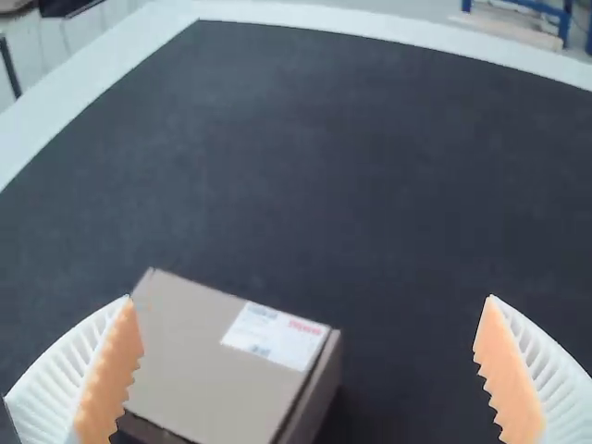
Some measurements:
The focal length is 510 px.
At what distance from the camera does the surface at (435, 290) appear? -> 50.6cm
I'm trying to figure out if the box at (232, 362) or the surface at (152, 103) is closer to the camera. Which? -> The box at (232, 362)
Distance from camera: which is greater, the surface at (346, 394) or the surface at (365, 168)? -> The surface at (365, 168)
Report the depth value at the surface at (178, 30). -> 103.9cm
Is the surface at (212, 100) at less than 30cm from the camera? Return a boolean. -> False
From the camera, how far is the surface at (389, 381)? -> 43.6cm
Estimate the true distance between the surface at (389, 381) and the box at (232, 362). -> 15.8cm
